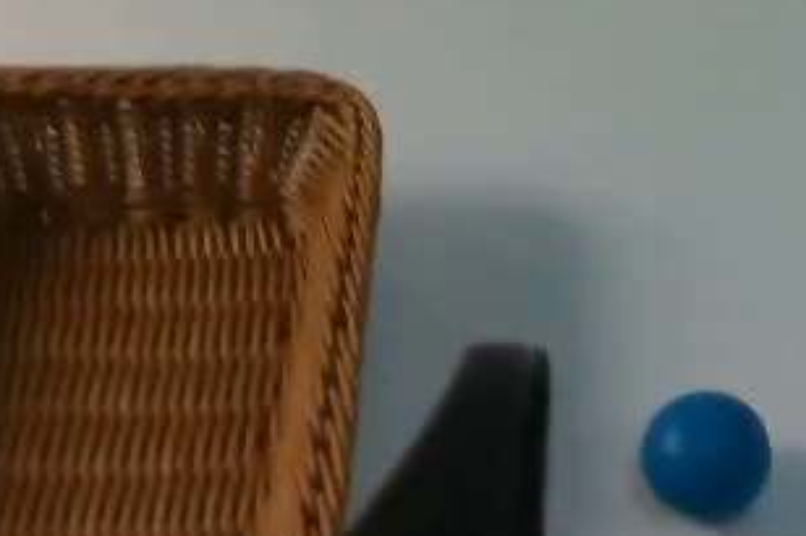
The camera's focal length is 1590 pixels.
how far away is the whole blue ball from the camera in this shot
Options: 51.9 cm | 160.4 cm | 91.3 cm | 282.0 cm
51.9 cm
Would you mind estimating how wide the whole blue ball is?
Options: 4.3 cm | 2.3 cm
4.3 cm
